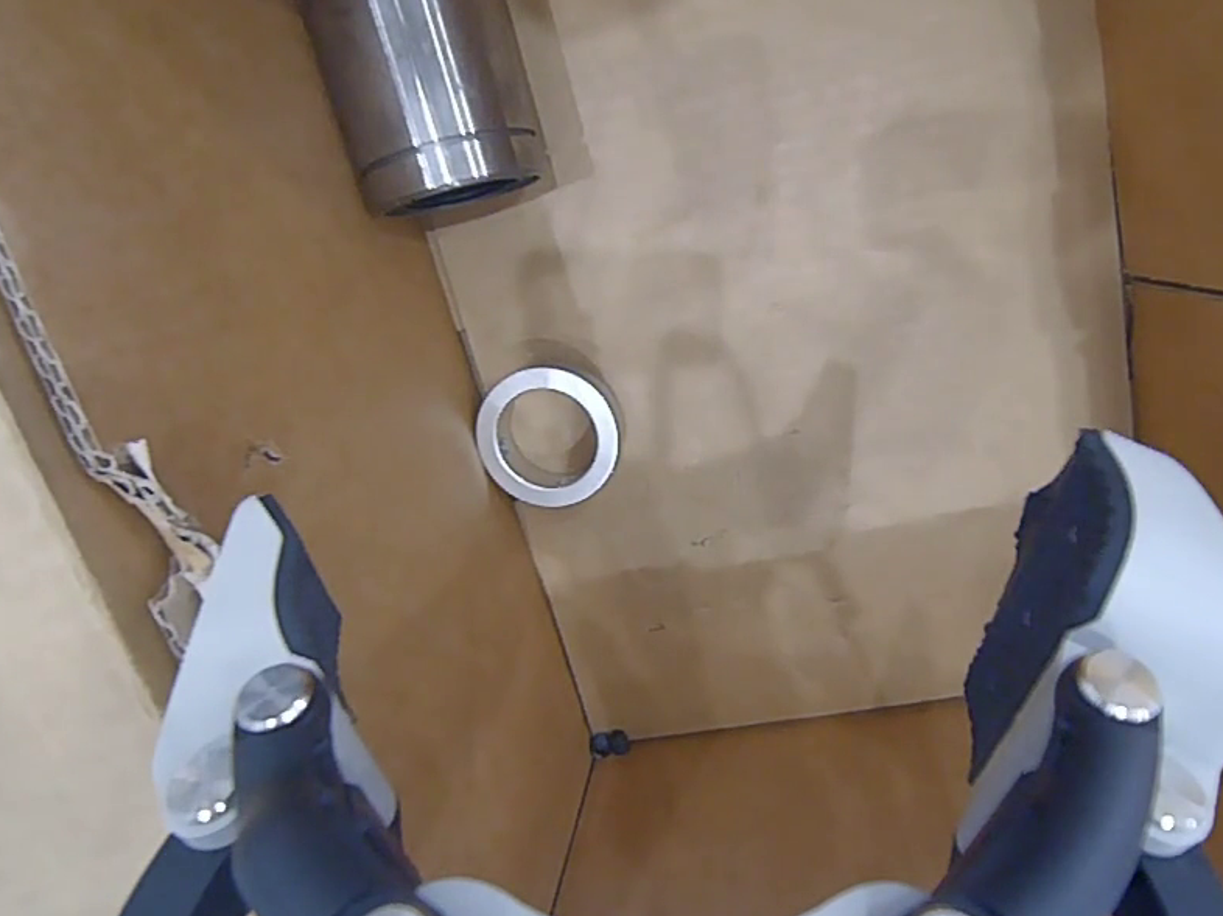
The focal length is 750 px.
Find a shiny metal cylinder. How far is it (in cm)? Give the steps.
Pixel: (405, 5)
Edges: (325, 80), (510, 25)
Span in the image = sqrt((510 - 325)^2 + (80 - 25)^2) = 193 px
Real span: about 5.0 cm
Distance from the camera = focal length * real span / span in the image = 750 * 5.0 / 193 = 19.4 cm
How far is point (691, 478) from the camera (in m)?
0.26
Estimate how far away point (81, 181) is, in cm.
12.0
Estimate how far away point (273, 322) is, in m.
0.16
